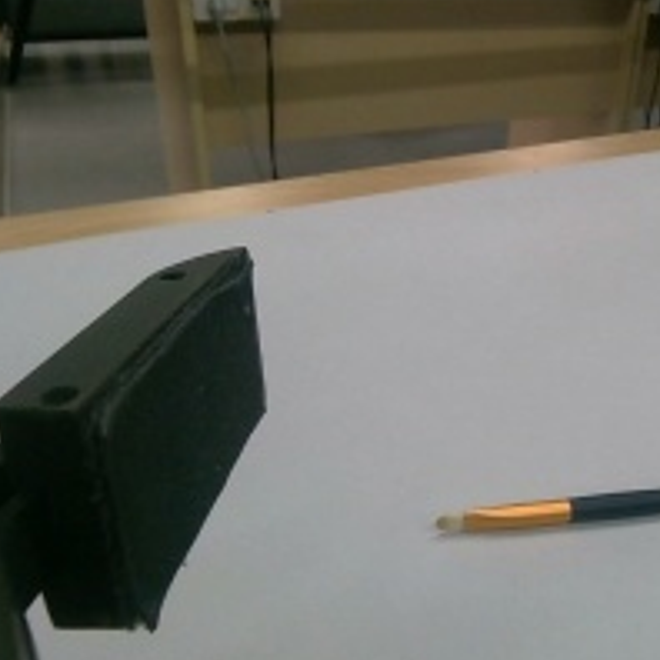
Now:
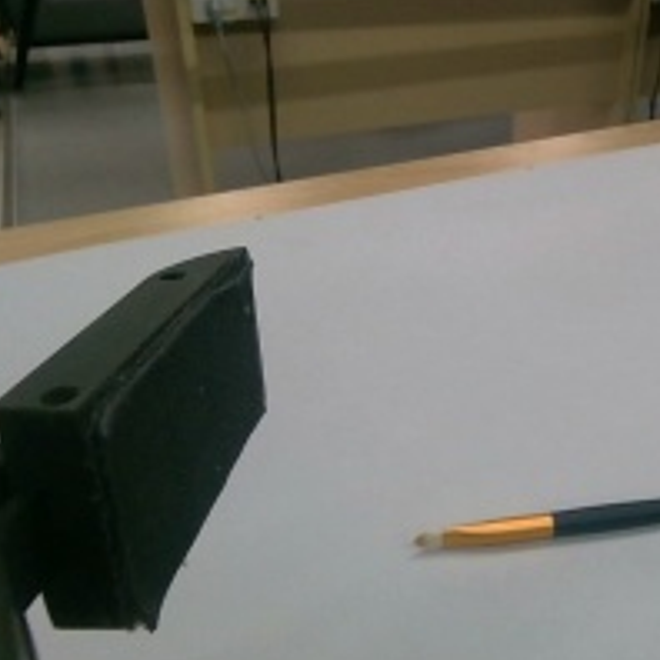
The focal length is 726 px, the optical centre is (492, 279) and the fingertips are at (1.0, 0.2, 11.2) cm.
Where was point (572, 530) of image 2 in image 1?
[589, 516]
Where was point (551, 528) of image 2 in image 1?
[569, 513]
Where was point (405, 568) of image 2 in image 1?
[425, 551]
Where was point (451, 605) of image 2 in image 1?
[472, 585]
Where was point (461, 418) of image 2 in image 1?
[474, 408]
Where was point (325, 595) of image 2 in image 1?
[345, 575]
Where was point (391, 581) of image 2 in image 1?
[411, 564]
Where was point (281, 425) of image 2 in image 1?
[285, 419]
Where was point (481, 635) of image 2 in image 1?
[502, 614]
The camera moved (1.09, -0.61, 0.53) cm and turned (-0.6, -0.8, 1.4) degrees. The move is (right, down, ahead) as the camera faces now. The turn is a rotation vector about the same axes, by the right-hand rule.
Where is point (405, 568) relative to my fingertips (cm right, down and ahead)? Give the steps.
In image 1: (425, 551)
Lens distortion: small
Corrected for the turn = (425, 551) rotated by (0.6, 0.8, -1.4) degrees = (442, 543)
Disparity in x = 442 − 405 = 37 px
Pixels from centre = 442 − 492 = -50 px
Depth = (focal length × move right − pixels from centre × move ahead) / disparity = (726 × 1.09 − (-50) × 0.53) / 37 = (791.34 − (-26.5)) / 37 = 817.84 / 37 = 22.1 cm
Right of the camera = (x − centre x) × depth / focal length = (405 − 492) × 22.1 / 726 = -2.6 cm
Down from the camera = (y − centre y) × depth / focal length = (568 − 279) × 22.1 / 726 = 8.8 cm
From the fingertips = (right, down, depth) − fingertips = (-2.6, 8.8, 22.1) − (1.0, 0.2, 11.2) = (-3.6, 8.6, 10.9) cm
Between the fingers? no
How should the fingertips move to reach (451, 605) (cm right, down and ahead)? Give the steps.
In image 1: (472, 585)
Lens distortion: small
Corrected for the turn = (472, 585) rotated by (0.6, 0.8, -1.4) degrees = (490, 576)
Disparity in x = 490 − 451 = 39 px
Pixels from centre = 490 − 492 = -2 px
Depth = (focal length × move right − pixels from centre × move ahead) / disparity = (726 × 1.09 − (-2) × 0.53) / 39 = (791.34 − (-1.06)) / 39 = 792.4 / 39 = 20.3 cm
Right of the camera = (x − centre x) × depth / focal length = (451 − 492) × 20.3 / 726 = -1.1 cm
Down from the camera = (y − centre y) × depth / focal length = (605 − 279) × 20.3 / 726 = 9.1 cm
From the fingertips = (right, down, depth) − fingertips = (-1.1, 9.1, 20.3) − (1.0, 0.2, 11.2) = (-2.1, 8.9, 9.1) cm
Between the fingers? no
